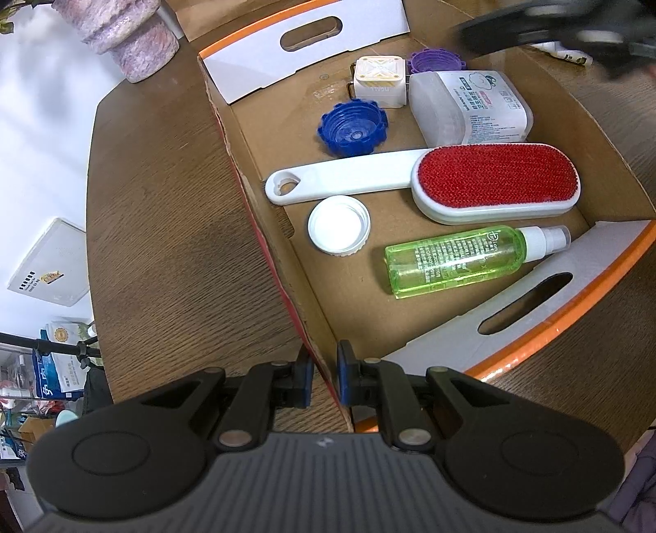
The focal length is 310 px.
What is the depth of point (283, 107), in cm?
26.3
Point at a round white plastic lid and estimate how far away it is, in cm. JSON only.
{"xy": [339, 225], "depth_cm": 20.2}
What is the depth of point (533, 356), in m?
0.17
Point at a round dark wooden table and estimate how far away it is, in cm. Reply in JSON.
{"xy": [164, 229], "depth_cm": 25.8}
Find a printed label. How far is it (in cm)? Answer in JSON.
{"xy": [471, 107], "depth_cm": 17.3}
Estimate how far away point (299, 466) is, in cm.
5.0
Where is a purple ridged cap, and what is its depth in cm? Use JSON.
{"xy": [436, 60], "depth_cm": 22.0}
